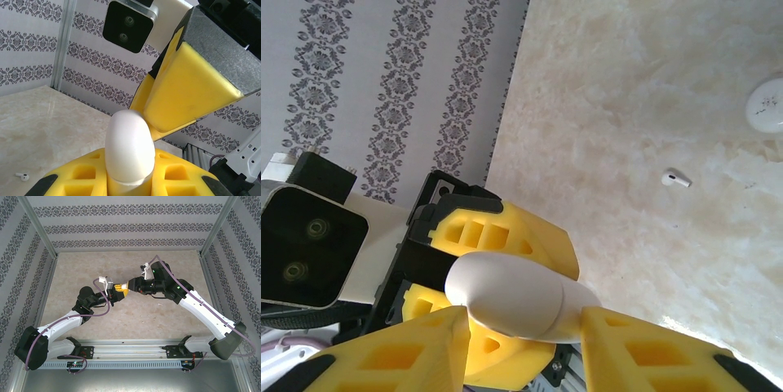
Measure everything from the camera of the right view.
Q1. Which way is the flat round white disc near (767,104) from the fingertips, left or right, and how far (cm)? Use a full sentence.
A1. The arm's lateral step to align the jaws with the flat round white disc near (767,104) is 22.4 centimetres right.

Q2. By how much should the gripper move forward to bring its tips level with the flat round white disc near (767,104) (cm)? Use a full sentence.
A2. Looking down the gripper's axis, the fingertips are behind the flat round white disc near (767,104) by 22.8 centimetres.

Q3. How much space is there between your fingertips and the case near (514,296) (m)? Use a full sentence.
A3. Distance from the claw tips to the case near (514,296) is estimated at 0.011 metres.

